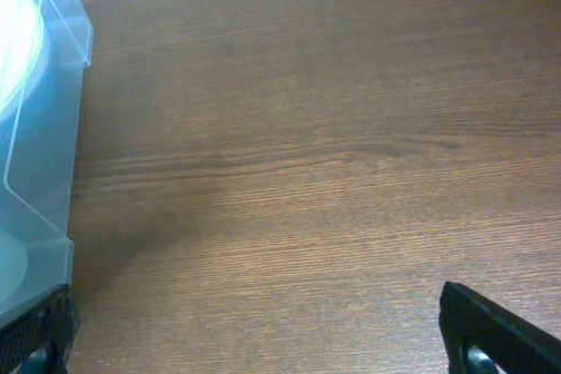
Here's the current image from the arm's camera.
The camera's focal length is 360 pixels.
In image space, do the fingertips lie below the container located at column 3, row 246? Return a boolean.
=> True
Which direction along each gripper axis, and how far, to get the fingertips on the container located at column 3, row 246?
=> Left 16.6 cm, down 7.4 cm, forward 12.5 cm
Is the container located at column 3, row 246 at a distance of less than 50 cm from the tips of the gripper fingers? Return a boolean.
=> True
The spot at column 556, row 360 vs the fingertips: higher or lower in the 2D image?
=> Lower
